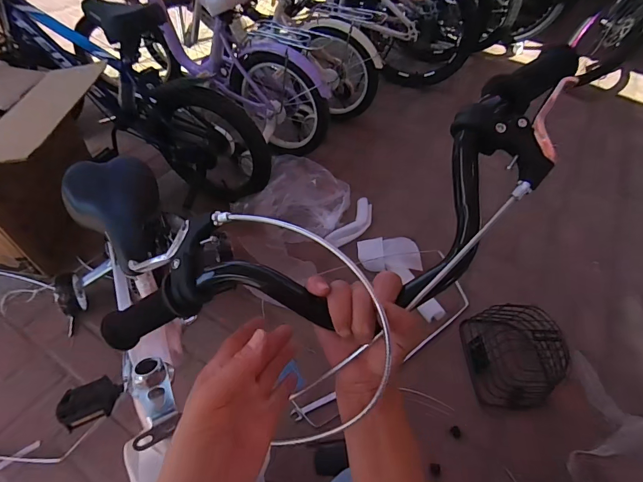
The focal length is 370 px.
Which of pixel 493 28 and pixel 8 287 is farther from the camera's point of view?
pixel 493 28

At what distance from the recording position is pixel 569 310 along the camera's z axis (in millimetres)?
1042

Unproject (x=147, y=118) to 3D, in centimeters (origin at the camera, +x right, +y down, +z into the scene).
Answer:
(-53.1, -37.3, 113.9)

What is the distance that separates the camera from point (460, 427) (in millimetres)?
864

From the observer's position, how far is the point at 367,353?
0.322 metres

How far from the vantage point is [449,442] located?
84.0 cm

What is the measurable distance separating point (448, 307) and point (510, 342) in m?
0.204

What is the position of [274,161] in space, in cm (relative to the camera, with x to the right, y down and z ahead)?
(-17.0, -28.4, 133.7)

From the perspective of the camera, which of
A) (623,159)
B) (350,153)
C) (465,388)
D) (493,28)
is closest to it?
(465,388)

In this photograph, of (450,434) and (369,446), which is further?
(450,434)

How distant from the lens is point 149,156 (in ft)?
4.074

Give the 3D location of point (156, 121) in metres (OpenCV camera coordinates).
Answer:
(-0.485, -0.349, 1.097)

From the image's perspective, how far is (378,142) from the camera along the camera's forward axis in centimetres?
144.5

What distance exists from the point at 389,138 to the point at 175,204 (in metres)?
0.820

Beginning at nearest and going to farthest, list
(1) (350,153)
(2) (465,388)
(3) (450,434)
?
(3) (450,434), (2) (465,388), (1) (350,153)

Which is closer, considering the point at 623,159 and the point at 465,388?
the point at 465,388

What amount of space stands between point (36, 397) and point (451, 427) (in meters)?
0.935

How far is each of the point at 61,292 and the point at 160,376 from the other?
0.669 metres

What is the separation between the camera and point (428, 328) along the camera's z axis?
1032 millimetres

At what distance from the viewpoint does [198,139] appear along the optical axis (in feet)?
3.703

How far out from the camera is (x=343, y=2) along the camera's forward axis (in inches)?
65.34

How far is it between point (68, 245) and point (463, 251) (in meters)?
1.102

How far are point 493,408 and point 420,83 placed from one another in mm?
1557
